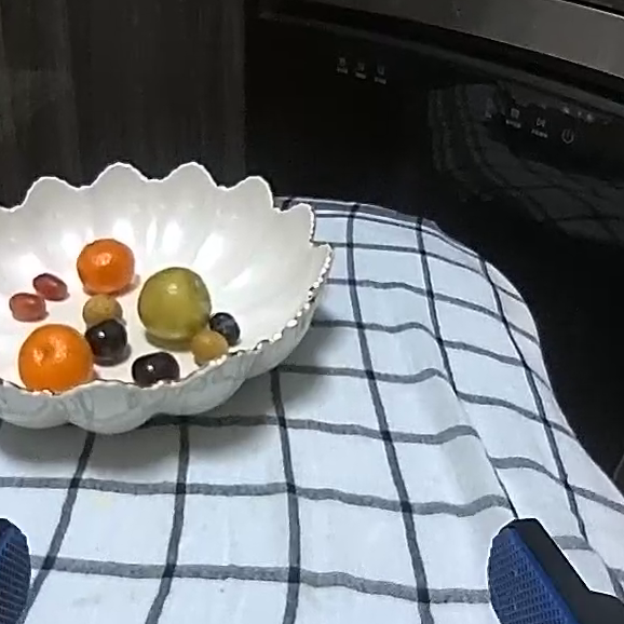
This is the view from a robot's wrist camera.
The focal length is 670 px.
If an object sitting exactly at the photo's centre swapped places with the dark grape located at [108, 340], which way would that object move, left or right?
left
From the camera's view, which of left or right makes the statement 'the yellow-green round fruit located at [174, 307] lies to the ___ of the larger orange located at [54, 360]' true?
right
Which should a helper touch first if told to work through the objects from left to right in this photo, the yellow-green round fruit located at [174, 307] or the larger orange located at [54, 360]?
the larger orange
